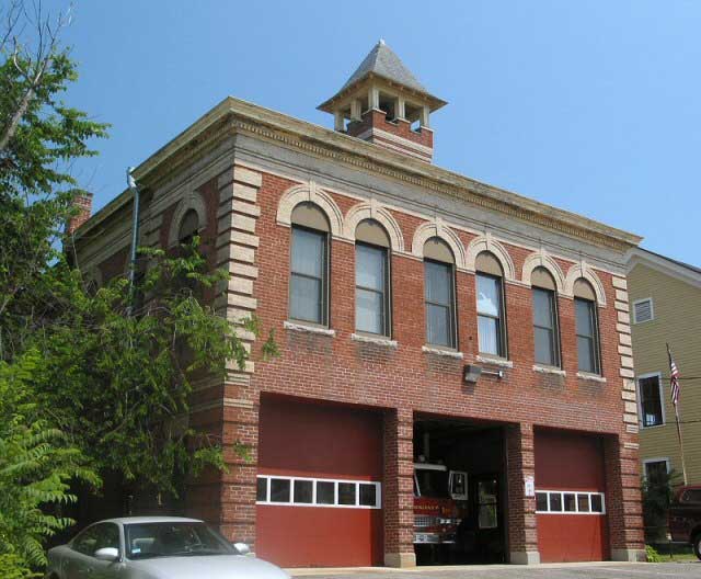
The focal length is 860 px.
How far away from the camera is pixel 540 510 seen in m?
22.8

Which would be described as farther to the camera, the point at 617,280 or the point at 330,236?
the point at 617,280

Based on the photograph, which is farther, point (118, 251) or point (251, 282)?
point (118, 251)

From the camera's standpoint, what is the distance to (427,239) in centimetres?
2169

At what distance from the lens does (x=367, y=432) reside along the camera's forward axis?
65.6 feet

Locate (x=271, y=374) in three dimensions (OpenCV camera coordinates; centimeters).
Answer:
(-166, 177, 1800)

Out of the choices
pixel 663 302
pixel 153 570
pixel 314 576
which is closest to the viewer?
pixel 153 570

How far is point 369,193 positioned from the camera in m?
20.8

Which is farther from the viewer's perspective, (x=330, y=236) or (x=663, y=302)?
(x=663, y=302)

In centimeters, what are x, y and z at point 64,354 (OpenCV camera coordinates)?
(-575, 131, 1731)

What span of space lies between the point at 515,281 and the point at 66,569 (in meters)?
14.6

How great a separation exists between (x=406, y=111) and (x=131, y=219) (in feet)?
33.4

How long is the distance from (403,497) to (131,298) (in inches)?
294

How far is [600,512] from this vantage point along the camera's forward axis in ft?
79.5

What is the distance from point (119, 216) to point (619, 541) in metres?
16.5

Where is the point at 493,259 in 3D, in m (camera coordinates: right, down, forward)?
(3.82, -0.80, 23.05)

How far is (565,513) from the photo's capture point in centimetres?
2330

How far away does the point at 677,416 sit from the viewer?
31.3 meters

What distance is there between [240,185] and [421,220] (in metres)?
5.16

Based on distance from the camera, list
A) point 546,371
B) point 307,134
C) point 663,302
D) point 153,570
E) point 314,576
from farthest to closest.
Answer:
point 663,302 → point 546,371 → point 307,134 → point 314,576 → point 153,570

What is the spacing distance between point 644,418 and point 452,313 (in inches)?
691

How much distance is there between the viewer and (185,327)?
55.5 feet

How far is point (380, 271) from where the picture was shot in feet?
68.2
